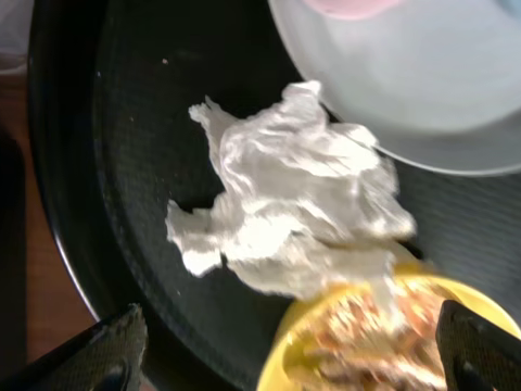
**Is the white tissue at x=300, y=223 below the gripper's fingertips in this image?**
No

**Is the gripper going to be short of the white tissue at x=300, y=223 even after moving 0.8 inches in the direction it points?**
Yes

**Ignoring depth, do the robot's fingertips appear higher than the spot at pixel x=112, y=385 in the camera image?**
Yes

